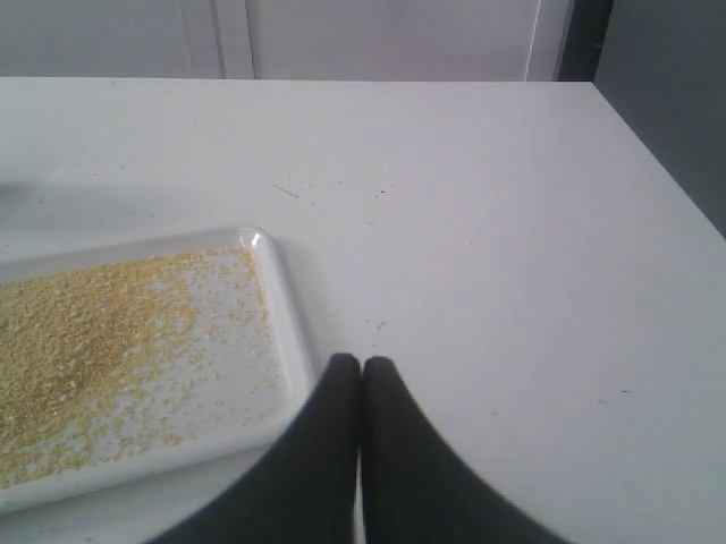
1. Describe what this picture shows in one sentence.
A black gripper points over a white surface, with a shallow white tray of small yellowish-brown grains on the left.
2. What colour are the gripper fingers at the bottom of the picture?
Black
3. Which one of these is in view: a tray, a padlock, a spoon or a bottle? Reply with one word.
Tray
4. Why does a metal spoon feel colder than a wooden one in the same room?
Metal conducts heat away from your hand faster than wood does.
5. What's the depth of the white tray located at (294, 340) in this frame? Use a full sentence.
The white tray located at (294, 340) sits 33.0 cm from the camera.
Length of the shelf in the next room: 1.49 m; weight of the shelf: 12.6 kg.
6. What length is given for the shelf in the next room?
1.49 m
